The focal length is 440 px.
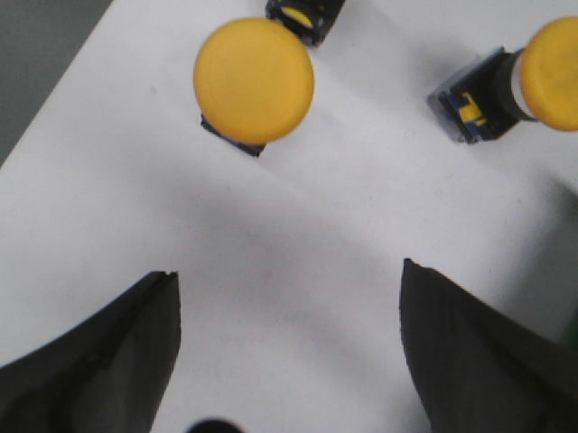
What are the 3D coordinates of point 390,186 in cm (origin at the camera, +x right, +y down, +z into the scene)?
(5.1, -0.5, 22.6)

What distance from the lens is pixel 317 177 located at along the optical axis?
22.1 cm

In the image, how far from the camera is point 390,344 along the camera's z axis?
0.230 metres

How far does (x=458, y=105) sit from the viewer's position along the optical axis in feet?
0.657

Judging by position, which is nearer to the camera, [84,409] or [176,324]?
[84,409]

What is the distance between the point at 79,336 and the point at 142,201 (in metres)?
0.136

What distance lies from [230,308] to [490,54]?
17.2 centimetres

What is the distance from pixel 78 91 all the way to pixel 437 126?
0.175 meters

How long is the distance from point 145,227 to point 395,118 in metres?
0.134

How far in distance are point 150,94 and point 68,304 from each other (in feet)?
0.350

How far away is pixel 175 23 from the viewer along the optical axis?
21.0cm

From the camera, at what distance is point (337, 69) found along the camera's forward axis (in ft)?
0.719

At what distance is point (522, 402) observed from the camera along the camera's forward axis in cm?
6.8

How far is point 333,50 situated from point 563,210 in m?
0.148

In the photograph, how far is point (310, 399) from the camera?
0.743 ft

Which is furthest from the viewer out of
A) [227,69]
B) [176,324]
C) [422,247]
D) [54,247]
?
[422,247]

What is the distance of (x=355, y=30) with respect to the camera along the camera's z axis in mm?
219

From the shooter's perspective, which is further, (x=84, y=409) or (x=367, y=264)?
(x=367, y=264)

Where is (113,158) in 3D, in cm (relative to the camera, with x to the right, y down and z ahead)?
(-8.3, -1.8, 20.9)

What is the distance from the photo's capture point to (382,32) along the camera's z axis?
22.1 cm

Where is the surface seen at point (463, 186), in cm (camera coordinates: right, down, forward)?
(9.0, -0.5, 23.0)

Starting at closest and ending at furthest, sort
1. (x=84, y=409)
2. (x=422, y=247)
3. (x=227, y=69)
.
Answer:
1. (x=84, y=409)
2. (x=227, y=69)
3. (x=422, y=247)

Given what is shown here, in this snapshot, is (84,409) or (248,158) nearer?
(84,409)
